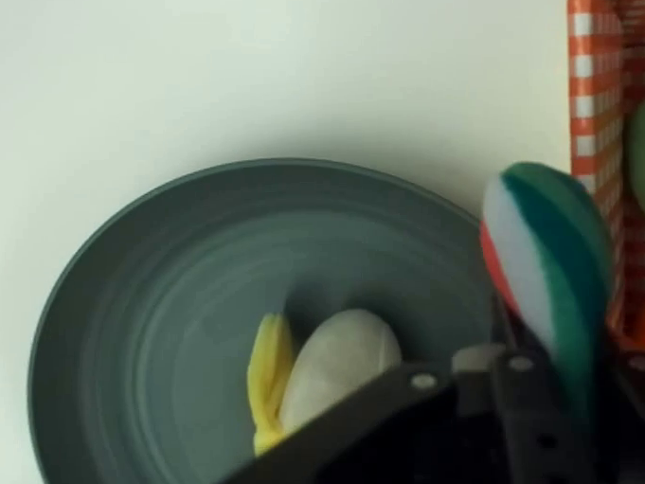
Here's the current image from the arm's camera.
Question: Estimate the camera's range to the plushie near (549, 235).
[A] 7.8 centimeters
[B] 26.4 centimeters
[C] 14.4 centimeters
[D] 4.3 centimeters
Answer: [C]

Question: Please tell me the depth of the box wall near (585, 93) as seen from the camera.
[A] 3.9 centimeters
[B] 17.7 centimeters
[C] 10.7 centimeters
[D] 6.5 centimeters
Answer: [B]

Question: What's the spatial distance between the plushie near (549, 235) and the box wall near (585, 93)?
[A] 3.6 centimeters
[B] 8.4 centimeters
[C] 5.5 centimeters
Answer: [C]

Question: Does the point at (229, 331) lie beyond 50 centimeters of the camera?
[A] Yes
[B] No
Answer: [B]

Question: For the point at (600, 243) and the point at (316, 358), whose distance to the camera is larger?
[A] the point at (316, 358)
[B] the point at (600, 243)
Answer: [A]

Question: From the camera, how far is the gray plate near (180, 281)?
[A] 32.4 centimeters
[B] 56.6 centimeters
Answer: [A]

